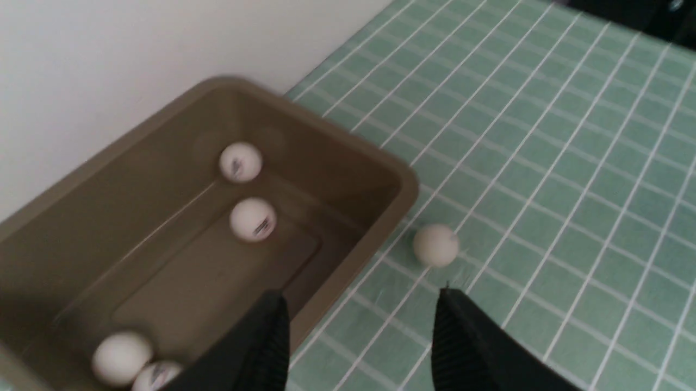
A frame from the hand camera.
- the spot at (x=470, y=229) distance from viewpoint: 492mm
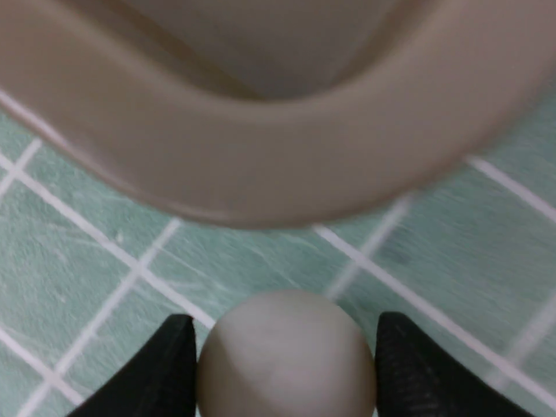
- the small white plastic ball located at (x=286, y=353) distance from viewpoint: 106mm
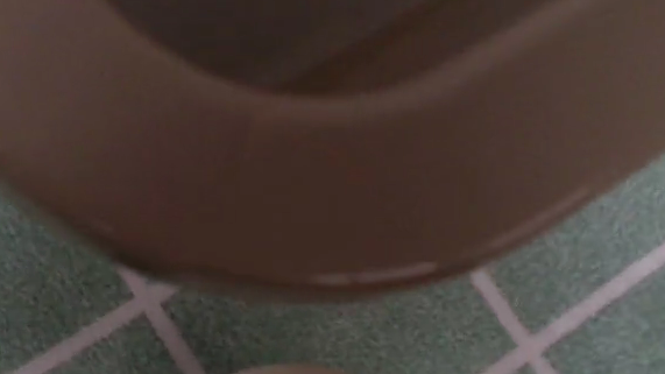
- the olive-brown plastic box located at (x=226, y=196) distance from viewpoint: 83mm
